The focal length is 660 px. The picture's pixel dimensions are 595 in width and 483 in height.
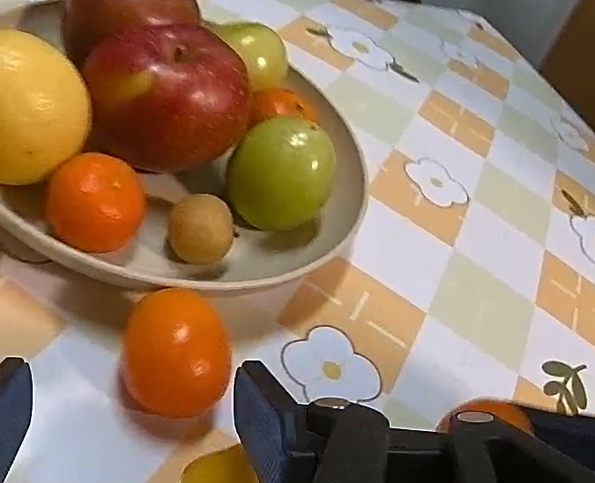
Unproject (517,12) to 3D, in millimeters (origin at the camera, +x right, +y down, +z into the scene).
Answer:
(523, -499, 1380)

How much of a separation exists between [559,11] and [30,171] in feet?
4.615

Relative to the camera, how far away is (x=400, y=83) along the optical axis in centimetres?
45.2

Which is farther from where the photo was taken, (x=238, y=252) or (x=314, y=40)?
(x=314, y=40)

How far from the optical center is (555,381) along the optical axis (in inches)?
12.02

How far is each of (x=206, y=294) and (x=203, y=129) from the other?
0.217 feet

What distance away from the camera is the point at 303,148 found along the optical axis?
0.874 ft

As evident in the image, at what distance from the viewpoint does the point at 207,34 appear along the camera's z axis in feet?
0.851

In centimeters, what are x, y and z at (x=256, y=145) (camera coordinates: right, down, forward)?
(-1.6, -3.8, 26.3)

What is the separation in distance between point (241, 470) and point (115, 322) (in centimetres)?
9.3

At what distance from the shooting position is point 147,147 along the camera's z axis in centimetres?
24.8

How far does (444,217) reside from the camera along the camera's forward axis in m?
0.357

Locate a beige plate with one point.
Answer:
[232, 280]

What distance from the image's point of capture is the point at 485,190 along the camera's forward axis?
1.300 ft

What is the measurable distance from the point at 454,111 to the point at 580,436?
30.2cm

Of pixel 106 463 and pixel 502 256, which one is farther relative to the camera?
pixel 502 256

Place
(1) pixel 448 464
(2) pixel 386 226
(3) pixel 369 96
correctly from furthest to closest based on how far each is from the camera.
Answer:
1. (3) pixel 369 96
2. (2) pixel 386 226
3. (1) pixel 448 464

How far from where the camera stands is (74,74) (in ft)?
0.757
